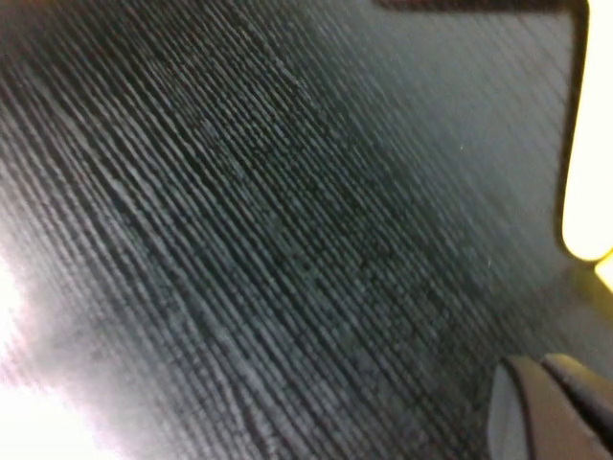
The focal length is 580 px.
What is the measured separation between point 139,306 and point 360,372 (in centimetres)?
10.2

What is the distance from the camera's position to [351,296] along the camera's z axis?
25.4cm

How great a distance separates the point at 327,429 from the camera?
249 millimetres

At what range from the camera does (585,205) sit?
249 mm

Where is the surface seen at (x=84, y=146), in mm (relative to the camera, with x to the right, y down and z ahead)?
(-101, -45, 270)

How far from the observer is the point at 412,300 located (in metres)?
0.253

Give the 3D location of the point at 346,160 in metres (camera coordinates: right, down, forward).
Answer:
(0.019, -0.037, 0.261)

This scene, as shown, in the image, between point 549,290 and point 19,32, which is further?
point 19,32

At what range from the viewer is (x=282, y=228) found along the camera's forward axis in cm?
26.0

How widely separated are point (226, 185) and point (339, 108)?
6.2 centimetres

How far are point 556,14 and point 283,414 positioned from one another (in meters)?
0.215

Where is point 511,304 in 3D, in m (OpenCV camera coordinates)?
(0.089, 0.026, 0.250)

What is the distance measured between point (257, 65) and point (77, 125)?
0.088m

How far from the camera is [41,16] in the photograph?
279 millimetres

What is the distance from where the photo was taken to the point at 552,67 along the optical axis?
261 mm

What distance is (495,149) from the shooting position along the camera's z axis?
0.847ft

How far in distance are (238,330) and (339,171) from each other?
0.275 ft

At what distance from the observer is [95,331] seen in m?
0.260

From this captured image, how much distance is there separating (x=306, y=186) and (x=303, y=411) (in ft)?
0.324
